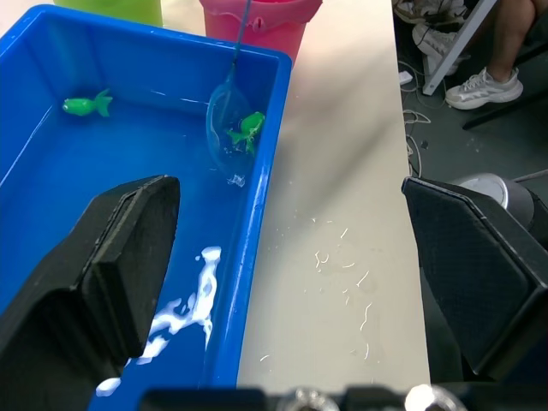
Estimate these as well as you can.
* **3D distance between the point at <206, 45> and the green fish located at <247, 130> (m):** 0.07
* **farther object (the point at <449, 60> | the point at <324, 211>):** point at <449, 60>
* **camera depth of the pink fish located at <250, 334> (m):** pink fish not visible
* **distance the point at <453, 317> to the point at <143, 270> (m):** 0.07
